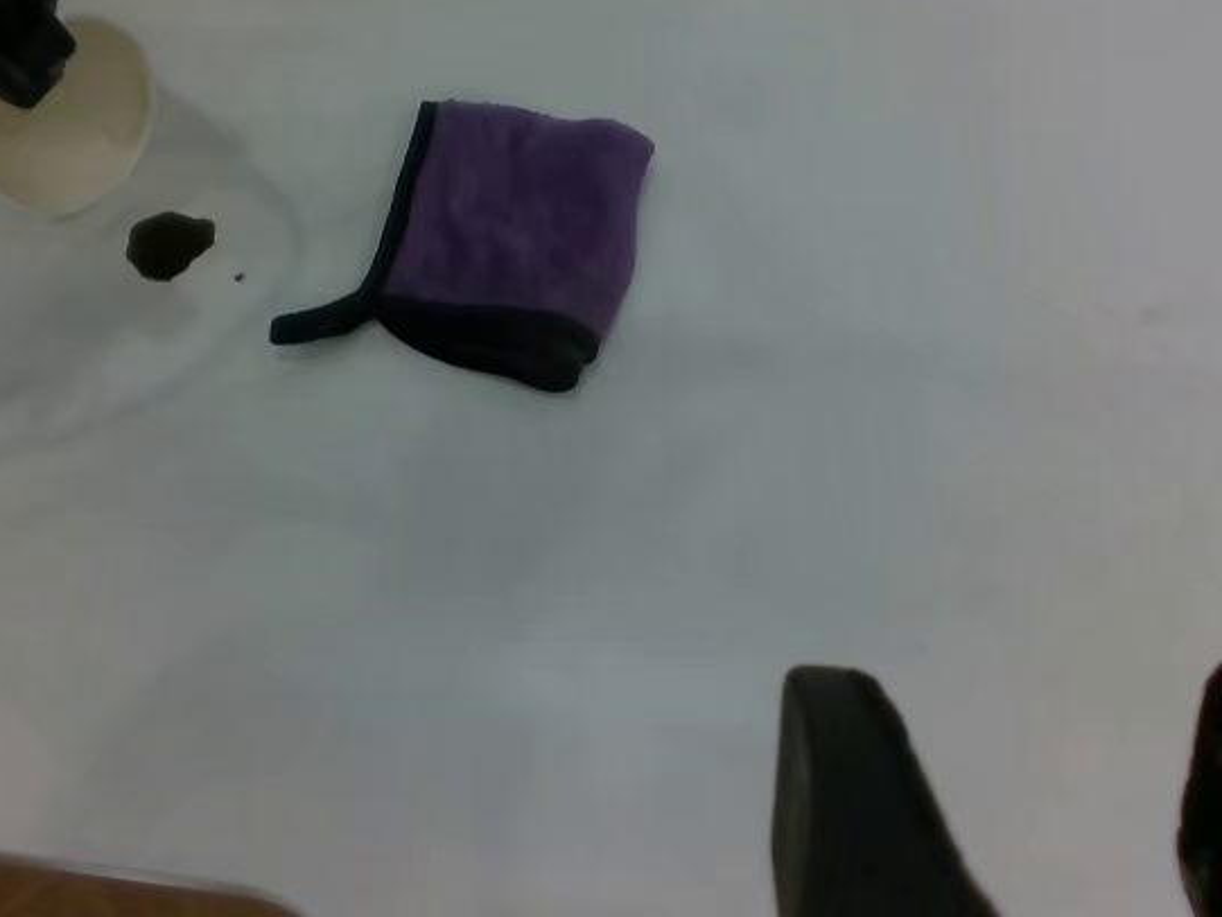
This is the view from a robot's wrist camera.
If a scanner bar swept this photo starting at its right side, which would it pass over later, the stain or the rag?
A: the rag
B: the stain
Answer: B
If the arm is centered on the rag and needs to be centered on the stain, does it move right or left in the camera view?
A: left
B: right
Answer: A
